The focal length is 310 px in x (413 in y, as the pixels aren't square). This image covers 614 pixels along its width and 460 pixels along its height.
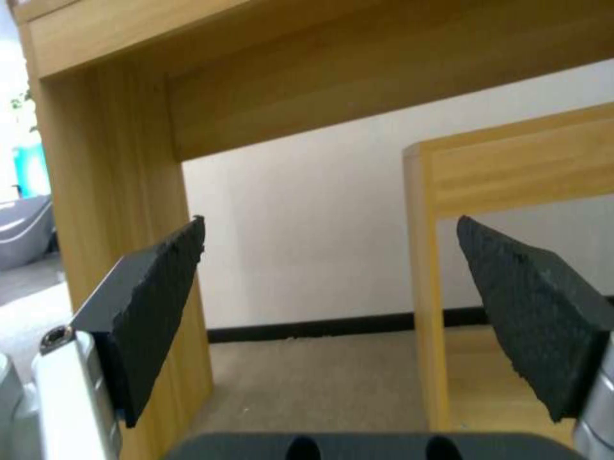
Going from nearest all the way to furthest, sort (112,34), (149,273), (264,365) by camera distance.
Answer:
(149,273), (112,34), (264,365)

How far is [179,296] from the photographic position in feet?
0.35

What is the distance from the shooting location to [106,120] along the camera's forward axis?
2.309 feet

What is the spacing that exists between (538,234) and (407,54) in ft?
2.08

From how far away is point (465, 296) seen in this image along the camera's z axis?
3.373ft

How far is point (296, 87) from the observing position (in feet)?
2.58

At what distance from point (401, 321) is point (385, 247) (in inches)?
7.82

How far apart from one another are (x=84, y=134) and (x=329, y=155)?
697 millimetres

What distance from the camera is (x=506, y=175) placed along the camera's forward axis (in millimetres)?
391

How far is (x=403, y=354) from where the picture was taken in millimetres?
957

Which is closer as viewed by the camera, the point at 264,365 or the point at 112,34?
the point at 112,34

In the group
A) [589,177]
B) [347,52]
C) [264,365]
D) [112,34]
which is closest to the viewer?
[589,177]

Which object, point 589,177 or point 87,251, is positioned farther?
point 87,251

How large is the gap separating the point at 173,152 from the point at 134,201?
193mm

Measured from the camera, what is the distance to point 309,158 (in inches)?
43.26

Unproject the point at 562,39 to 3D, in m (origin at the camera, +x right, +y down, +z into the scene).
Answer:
(0.520, -0.289, 0.630)

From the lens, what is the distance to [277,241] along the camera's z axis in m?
1.17

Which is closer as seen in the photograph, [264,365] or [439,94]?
[439,94]

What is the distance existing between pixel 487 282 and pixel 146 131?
89.1cm

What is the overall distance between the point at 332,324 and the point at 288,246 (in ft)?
0.89

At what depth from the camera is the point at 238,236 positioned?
120.7 cm

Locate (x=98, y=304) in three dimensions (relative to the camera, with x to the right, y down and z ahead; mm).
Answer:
(-56, 15, 82)

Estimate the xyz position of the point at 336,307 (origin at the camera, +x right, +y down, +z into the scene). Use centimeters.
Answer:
(10.5, 21.6, 113.6)
